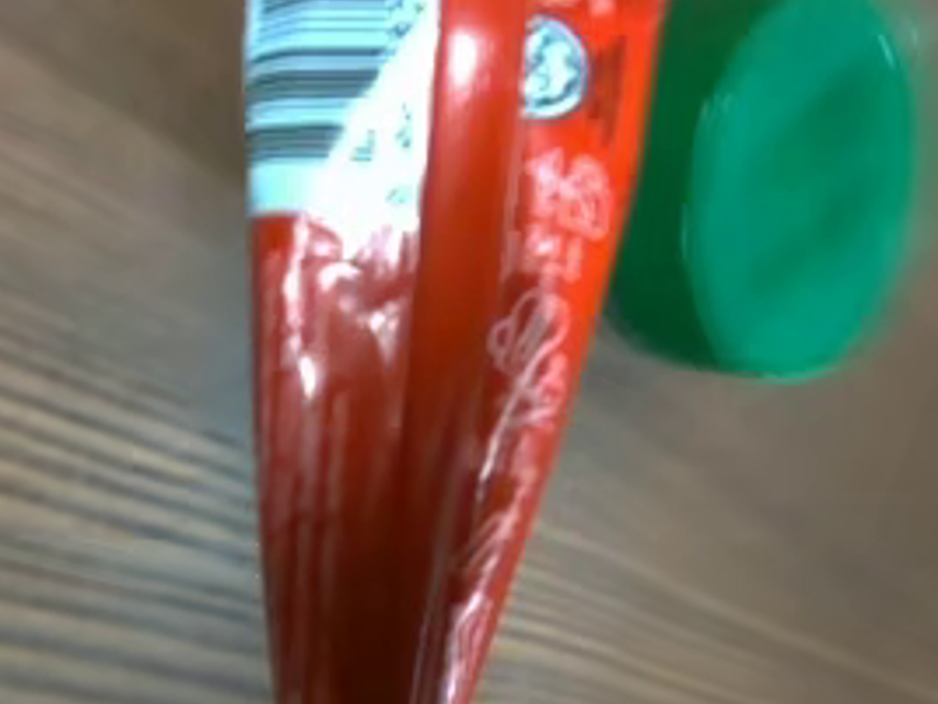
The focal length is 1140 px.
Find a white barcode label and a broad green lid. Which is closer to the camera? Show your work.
White barcode label: pixel (344, 141), depth ≈ 8.2 cm
Broad green lid: pixel (789, 134), depth ≈ 18.5 cm
Compare the depths: 8.2 < 18.5
Closer: white barcode label
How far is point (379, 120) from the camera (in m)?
0.081
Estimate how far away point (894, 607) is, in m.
0.445
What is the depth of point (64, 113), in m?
0.197
